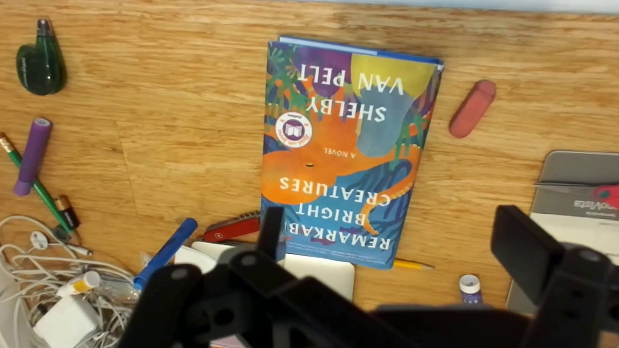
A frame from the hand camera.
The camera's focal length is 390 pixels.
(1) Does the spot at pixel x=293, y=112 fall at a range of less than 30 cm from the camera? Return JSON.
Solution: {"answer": false}
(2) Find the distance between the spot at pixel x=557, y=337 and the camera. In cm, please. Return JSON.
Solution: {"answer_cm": 7.4}
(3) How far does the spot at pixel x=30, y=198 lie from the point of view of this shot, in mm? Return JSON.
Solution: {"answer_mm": 555}
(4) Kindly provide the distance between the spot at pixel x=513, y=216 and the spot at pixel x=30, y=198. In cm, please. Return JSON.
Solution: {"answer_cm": 62.6}
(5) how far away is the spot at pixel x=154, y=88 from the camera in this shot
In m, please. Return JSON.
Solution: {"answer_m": 0.439}
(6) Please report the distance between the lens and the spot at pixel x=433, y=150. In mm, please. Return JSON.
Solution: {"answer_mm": 406}
